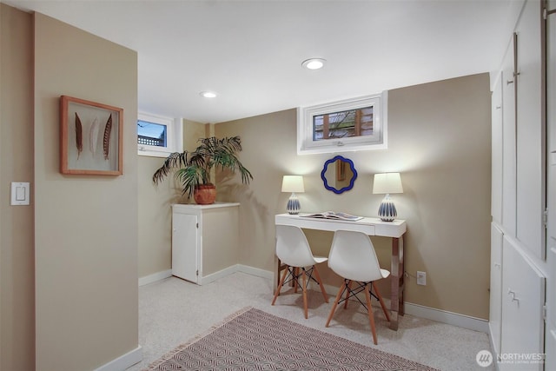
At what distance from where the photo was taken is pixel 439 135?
8.04 ft

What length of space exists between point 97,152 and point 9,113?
43 centimetres

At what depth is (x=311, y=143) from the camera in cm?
328

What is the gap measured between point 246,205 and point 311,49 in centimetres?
243

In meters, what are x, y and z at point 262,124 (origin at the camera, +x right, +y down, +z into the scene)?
(-0.21, -0.83, 3.65)

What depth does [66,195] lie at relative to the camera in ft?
5.18

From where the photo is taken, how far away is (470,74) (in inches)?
89.9

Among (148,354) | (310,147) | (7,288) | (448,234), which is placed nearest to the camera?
(7,288)

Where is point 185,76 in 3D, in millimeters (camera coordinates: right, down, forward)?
(-806, -946, 2324)

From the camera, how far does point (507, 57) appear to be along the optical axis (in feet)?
5.14

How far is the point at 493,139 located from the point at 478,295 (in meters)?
1.32

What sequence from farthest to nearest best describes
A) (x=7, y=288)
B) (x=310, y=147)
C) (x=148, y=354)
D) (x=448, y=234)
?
(x=310, y=147) → (x=448, y=234) → (x=148, y=354) → (x=7, y=288)

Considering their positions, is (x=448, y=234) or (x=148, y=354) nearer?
(x=148, y=354)

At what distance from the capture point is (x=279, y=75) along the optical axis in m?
2.30

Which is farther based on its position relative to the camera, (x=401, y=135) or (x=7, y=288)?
(x=401, y=135)

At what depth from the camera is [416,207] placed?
2.56 m

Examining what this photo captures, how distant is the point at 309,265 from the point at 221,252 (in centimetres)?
153

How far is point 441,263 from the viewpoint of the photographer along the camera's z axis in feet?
8.02

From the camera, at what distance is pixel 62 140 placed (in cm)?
154

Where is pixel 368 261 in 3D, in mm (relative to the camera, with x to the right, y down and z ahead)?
(728, 613, 2139)

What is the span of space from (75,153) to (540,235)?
231 cm

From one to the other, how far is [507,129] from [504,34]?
0.61 m
